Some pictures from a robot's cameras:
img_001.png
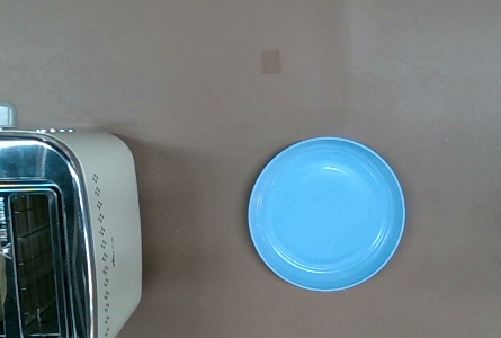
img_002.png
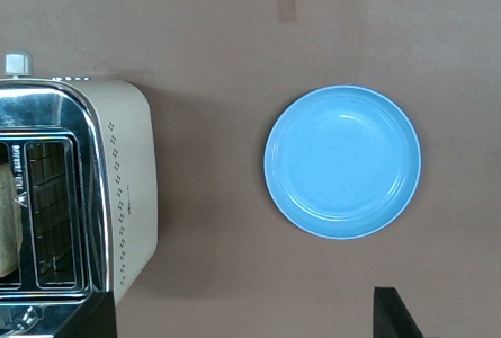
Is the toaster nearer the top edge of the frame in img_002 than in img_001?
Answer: yes
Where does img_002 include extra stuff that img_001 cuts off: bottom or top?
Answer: bottom
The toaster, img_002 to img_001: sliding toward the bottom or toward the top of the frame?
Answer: toward the bottom
